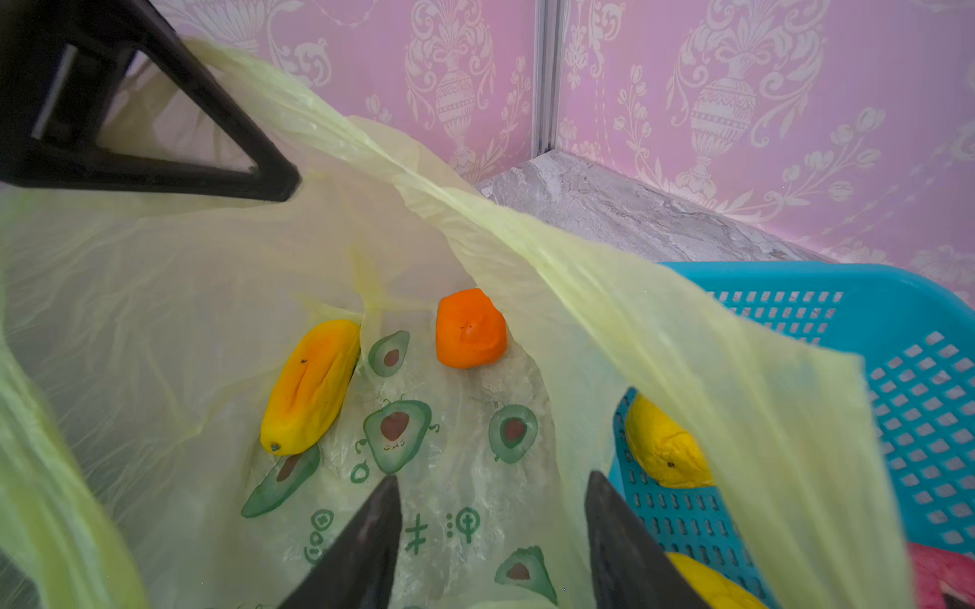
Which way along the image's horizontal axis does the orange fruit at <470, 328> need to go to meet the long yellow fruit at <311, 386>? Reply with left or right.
Left.

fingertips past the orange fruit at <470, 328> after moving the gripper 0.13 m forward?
No.

